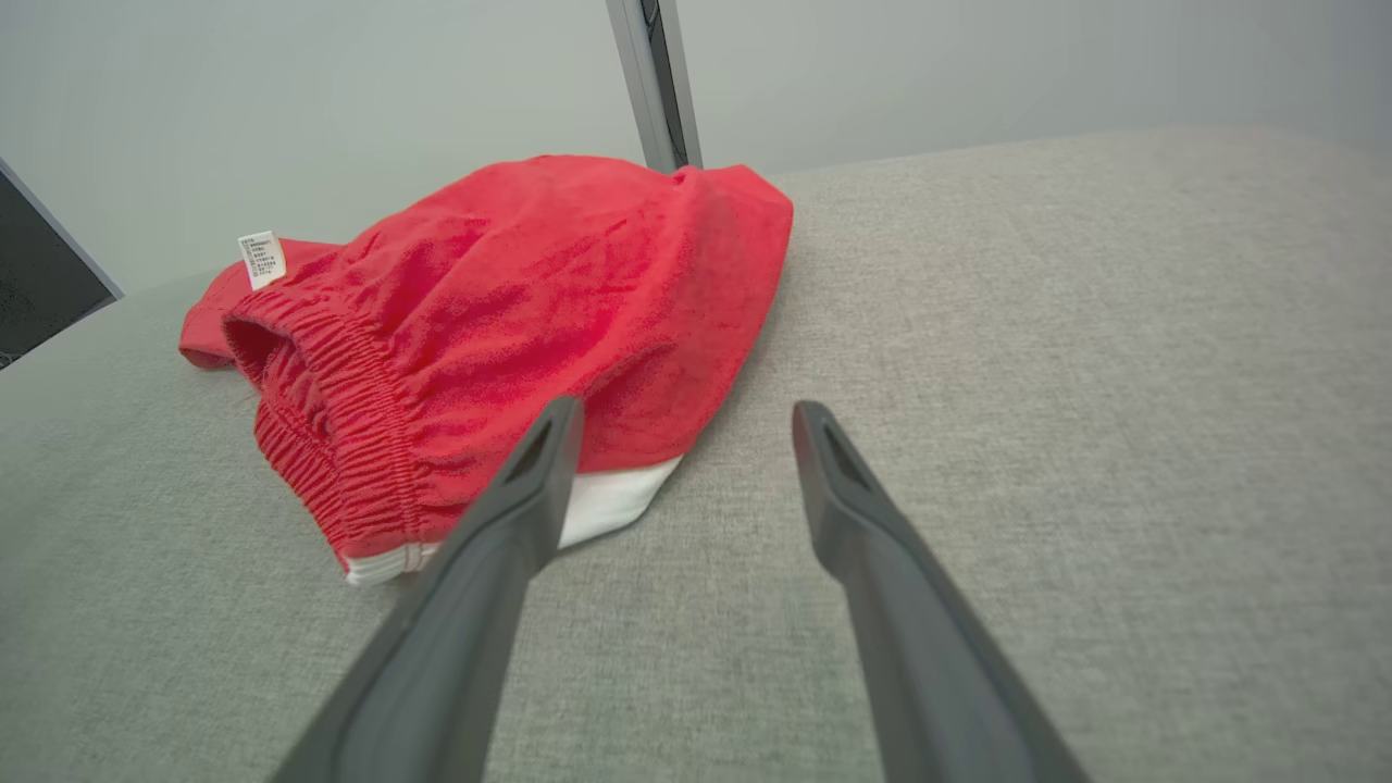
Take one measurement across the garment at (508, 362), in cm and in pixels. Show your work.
Actual size ≈ 18.8 cm
Endpoints: (264, 452), (781, 263)
Apparent size = √((781 − 264)² + (452 − 263)²) = 550 px
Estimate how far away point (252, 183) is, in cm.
72.7
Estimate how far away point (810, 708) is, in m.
0.120
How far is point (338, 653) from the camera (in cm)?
15.2
